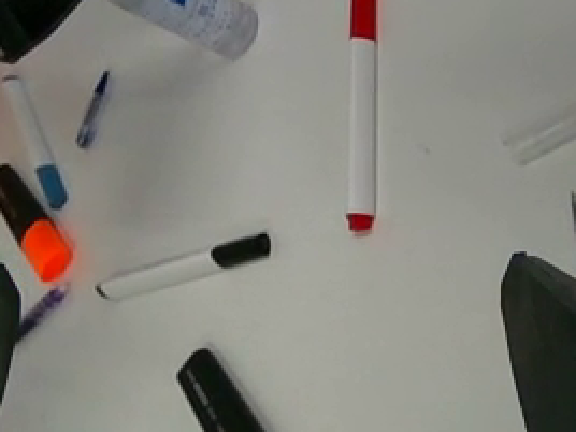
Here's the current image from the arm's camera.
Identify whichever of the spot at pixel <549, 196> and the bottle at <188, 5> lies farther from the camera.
That would be the bottle at <188, 5>.
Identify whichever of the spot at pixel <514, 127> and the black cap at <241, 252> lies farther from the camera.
That would be the black cap at <241, 252>.
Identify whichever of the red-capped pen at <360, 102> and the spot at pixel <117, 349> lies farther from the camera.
That would be the spot at pixel <117, 349>.
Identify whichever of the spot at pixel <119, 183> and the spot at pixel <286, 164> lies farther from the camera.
That would be the spot at pixel <119, 183>.
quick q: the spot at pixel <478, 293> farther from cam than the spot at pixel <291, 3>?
no
